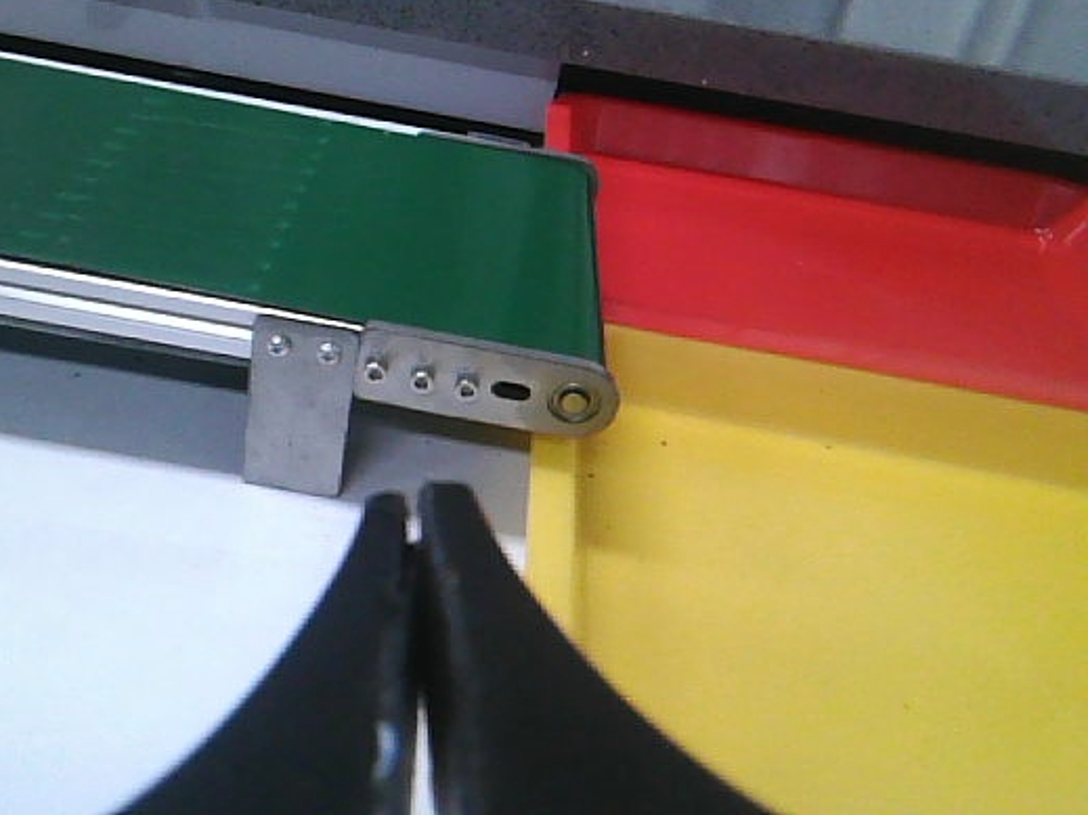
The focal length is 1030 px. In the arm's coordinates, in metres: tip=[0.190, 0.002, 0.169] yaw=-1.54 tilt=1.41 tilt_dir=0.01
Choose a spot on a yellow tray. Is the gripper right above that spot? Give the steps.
Yellow tray: at (820, 564)
Where the gripper would land: below the picture
Gap right in the picture ≈ 0.151 m
Gap up in the picture ≈ 0.175 m
Picture right, in the arm's axes = (cos(yaw), sin(yaw)) = (cos(-1.54), sin(-1.54)) = (0.031, -1.000)
Picture up, in the arm's axes = (-sin(yaw), cos(yaw)) = (1.000, 0.031)
Move = gap right * picture right + gap up * picture up = 0.151 * (0.031, -1.000) + 0.175 * (1.000, 0.031) = (0.180, -0.146) m
Goal = tip + move = (0.190, 0.002) + (0.180, -0.146) = (0.370, -0.144) m
Length of the move = sqrt(0.180^2 + (-0.146)^2) = 0.232 m
Lined up (within 0.02 m)? 0.232 >= 0.02, so no
